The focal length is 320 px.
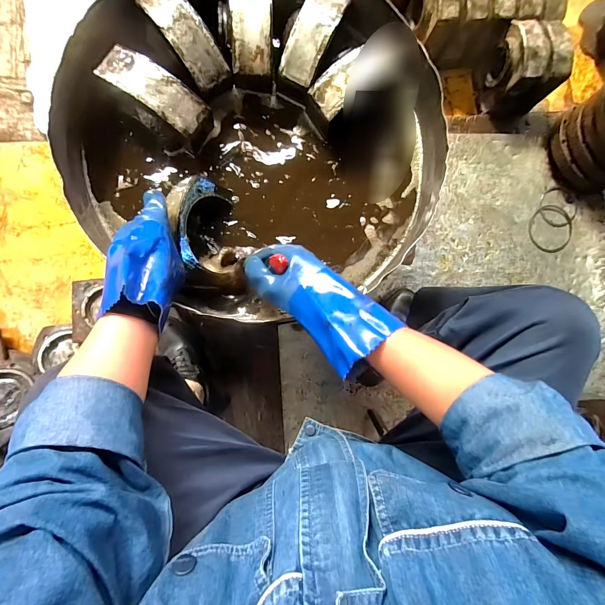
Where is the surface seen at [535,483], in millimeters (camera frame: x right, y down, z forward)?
(165, 128, 230)

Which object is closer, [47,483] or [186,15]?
[47,483]

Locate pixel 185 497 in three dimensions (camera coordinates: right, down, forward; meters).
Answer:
(-0.132, 0.222, 0.368)

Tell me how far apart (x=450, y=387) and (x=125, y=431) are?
30.6cm

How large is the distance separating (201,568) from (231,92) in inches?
25.09

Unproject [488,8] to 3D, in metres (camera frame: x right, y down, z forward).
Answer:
(0.486, -0.766, 0.846)

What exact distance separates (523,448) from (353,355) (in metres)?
0.15

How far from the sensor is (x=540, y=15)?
877 mm

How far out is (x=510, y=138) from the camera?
950 mm

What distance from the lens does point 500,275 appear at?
954 mm

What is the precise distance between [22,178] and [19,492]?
36.76 inches

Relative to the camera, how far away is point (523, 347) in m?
0.40

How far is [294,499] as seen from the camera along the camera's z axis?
0.28 m

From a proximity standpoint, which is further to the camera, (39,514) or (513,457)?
(513,457)

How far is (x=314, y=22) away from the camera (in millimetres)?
506

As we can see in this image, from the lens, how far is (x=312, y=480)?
0.964 ft

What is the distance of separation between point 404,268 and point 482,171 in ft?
1.24

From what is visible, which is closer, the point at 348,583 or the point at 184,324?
the point at 348,583

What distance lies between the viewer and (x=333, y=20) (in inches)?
20.22

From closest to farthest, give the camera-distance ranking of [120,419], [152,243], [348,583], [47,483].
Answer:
[348,583]
[47,483]
[120,419]
[152,243]

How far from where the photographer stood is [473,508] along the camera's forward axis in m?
0.21

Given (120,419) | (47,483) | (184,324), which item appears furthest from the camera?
(184,324)

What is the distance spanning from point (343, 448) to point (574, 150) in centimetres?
107.8
